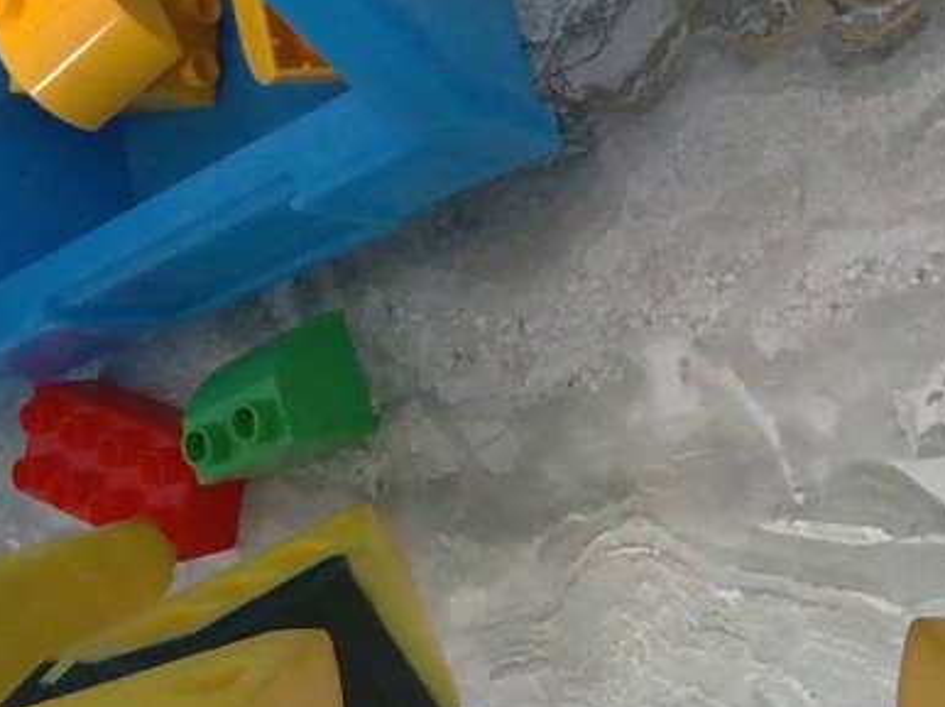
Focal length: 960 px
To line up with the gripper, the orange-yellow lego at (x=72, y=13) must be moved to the right in this image.
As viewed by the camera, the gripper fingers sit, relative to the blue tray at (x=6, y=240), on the right.
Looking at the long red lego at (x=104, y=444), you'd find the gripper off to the right in this shot.
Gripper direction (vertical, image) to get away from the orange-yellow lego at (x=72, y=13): down.
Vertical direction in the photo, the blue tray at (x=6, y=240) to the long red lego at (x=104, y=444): down.
